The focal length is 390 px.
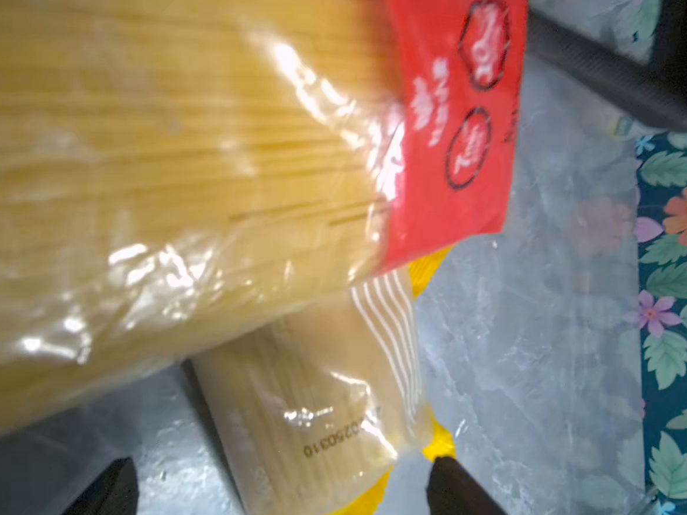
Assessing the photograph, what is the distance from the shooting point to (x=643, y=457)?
629mm

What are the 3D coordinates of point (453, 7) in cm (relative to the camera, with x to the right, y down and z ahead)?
(2.3, -5.2, 9.1)

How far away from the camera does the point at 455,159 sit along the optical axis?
0.104 m

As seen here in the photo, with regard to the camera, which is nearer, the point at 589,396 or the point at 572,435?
the point at 572,435

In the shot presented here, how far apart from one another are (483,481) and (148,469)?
8.47 inches

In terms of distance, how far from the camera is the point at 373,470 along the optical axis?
12.5 cm

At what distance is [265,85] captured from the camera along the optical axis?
2.51 inches

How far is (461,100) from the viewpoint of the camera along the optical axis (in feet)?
0.325

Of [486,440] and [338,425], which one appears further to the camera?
[486,440]

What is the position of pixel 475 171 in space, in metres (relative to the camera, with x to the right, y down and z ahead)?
(0.035, -0.022, 0.113)

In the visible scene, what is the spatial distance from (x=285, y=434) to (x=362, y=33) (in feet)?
0.315

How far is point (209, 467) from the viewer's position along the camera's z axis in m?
0.119

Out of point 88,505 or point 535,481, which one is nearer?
point 88,505

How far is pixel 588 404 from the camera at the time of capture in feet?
1.370

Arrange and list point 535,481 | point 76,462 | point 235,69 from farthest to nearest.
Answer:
point 535,481 > point 76,462 > point 235,69

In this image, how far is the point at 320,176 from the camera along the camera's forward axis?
0.243ft

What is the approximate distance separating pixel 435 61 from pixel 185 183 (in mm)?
62

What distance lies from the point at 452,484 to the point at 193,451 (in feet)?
0.245

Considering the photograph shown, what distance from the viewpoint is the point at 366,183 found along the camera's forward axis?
0.083 m

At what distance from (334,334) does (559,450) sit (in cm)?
32.1

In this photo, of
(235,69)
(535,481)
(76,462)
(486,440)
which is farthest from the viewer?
(535,481)

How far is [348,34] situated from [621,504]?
0.598 m

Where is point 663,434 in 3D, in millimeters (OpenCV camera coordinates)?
(440, 232, 620)
